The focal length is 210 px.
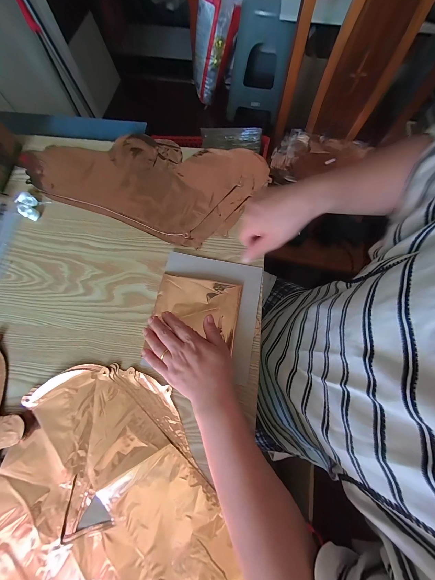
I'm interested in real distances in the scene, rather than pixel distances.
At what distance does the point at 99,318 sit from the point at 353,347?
1.176ft

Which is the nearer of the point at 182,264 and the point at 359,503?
the point at 359,503

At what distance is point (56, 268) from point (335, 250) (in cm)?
83.9

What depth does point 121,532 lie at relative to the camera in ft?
0.826

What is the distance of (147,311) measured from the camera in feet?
1.122

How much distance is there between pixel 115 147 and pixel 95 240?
0.222m

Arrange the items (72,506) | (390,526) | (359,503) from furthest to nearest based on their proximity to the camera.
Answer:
1. (72,506)
2. (359,503)
3. (390,526)

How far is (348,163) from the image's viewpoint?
0.759 m

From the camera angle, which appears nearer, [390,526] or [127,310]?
[390,526]

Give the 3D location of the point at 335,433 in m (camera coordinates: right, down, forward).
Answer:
(0.124, 0.151, 0.218)

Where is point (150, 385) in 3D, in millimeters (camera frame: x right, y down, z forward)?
(-101, 143, 304)

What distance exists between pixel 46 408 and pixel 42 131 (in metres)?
0.583

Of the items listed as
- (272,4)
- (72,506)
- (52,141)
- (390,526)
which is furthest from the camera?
(272,4)

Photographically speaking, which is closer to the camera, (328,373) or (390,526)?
(390,526)

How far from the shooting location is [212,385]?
0.822 feet

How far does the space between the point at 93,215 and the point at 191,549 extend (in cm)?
53.0

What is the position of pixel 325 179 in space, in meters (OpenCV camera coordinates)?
(0.135, -0.138, 0.273)

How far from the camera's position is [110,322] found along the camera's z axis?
13.27 inches

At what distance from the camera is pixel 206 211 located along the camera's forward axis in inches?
15.93

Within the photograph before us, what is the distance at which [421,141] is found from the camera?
10.95 inches

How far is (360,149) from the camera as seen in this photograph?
759mm

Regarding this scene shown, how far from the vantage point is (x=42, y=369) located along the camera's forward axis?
1.028 ft

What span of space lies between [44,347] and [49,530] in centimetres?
23.6
